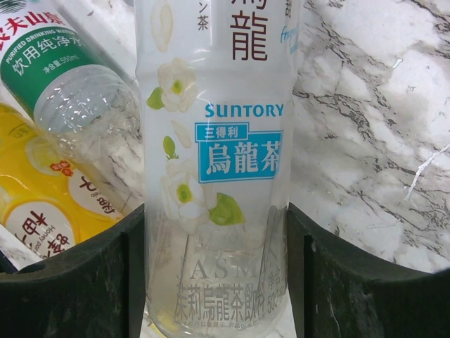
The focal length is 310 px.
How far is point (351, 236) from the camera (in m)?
0.199
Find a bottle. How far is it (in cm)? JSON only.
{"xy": [72, 94], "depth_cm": 18.3}
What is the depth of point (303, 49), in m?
0.195
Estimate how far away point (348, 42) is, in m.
0.186
